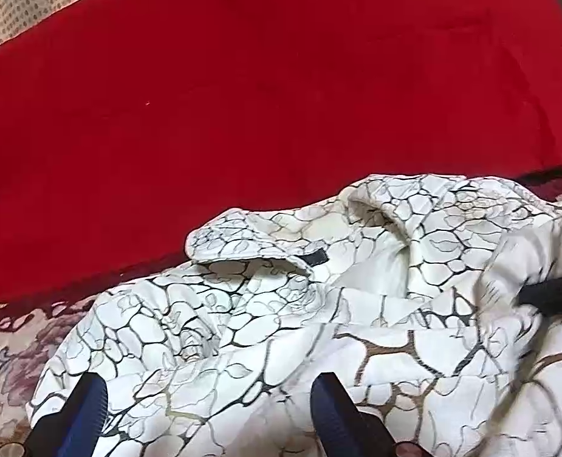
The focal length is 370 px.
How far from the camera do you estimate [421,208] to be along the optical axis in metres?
0.31

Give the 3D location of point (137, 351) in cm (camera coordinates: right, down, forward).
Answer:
(-9.5, 8.2, 22.8)

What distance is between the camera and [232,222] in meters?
0.34

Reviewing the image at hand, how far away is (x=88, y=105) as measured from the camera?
19.84 inches

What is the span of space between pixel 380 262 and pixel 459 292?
0.08 m

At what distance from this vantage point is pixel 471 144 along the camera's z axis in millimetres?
473

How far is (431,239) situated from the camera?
0.965 feet

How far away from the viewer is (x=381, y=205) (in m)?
0.34

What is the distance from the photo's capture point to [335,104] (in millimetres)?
493

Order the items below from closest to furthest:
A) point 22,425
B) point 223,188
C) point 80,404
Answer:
point 80,404 < point 22,425 < point 223,188

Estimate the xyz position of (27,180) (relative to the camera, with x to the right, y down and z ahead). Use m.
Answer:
(-0.400, -0.092, 0.500)

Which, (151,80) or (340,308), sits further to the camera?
(151,80)

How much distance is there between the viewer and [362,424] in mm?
88

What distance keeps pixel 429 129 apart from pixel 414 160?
55 millimetres

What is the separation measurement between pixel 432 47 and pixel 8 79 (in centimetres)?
72.5

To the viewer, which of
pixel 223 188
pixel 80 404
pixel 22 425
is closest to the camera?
pixel 80 404

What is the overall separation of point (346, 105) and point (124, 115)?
31.5cm

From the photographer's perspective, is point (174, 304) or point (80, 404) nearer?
point (80, 404)

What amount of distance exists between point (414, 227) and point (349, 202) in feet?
0.32

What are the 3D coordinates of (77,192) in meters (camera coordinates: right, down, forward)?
(-0.290, -0.059, 0.483)

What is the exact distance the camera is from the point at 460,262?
0.872ft

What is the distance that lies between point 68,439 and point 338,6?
0.61 m
